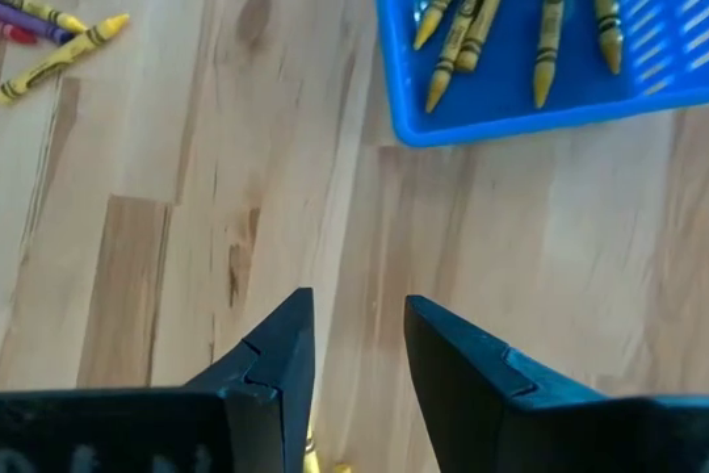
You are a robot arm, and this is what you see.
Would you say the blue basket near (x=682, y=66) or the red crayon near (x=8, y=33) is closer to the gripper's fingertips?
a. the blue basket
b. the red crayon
a
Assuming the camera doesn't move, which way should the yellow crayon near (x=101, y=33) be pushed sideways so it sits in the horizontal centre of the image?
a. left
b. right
b
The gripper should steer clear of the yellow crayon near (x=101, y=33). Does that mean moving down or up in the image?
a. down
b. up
a
